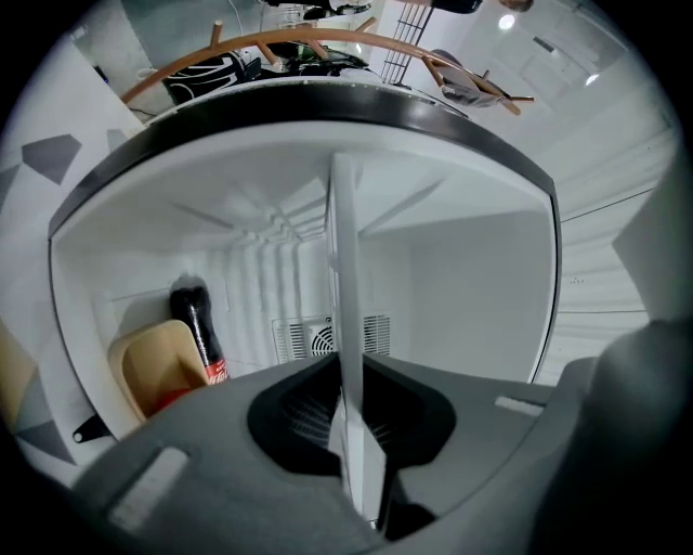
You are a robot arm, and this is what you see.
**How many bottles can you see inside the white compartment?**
One bottle

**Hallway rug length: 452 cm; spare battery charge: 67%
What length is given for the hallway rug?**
The hallway rug is listed as 452 cm long.

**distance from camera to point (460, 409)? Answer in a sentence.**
The camera sees point (460, 409) at a depth of 4.0 cm.

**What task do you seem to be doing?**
Reaching into a fridge-like compartment, perhaps to handle items

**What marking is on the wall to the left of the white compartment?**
It has grey angular, many-sided shapes on a pale background.

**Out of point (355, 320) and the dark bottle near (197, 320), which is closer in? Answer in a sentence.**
The nearer to the camera, of point (355, 320) and the dark bottle near (197, 320), is point (355, 320).

